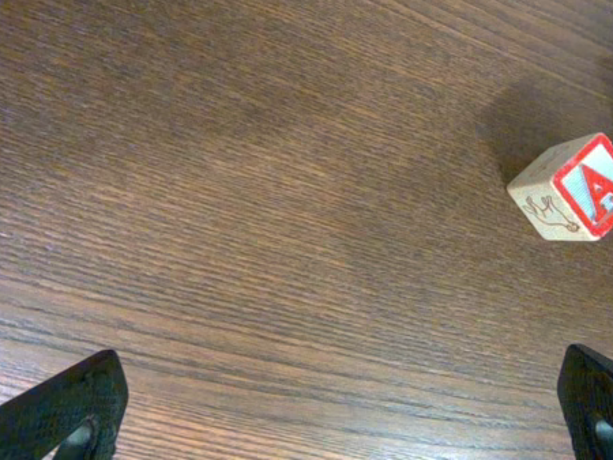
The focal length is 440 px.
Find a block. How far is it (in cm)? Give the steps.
Position in the image: (576, 189)
Edge pixels: (547, 151), (608, 230)
Size in the image = √((608 − 547)² + (230 − 151)²) = 100 px
Physical size ≈ 3.9 cm
Distance from the camera = focal length × physical size / size in the image = 440 × 3.9 / 100 = 17.2 cm
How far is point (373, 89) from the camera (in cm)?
18.0
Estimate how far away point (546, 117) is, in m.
0.193
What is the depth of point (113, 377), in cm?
9.0
